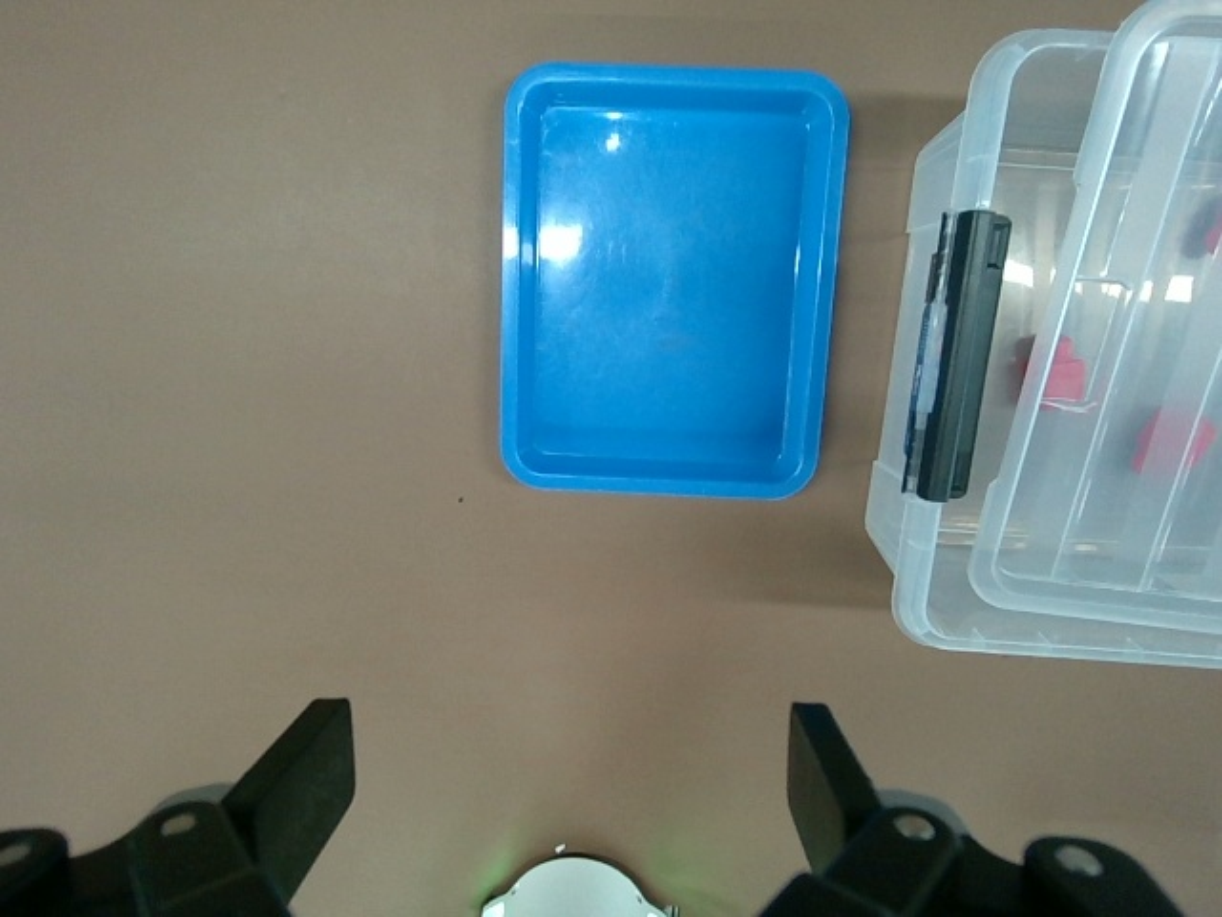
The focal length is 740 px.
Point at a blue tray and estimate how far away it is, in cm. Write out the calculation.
Location: (673, 191)
Endpoints: (662, 492), (678, 70)
Apparent size = sqrt((678 - 662)^2 + (492 - 70)^2) = 422 px
True size ≈ 32.8 cm
Distance = focal length * true size / apparent size = 740 * 32.8 / 422 = 57.5 cm
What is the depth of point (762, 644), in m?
0.68
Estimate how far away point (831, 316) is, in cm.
59.6
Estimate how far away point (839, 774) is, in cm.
12.0
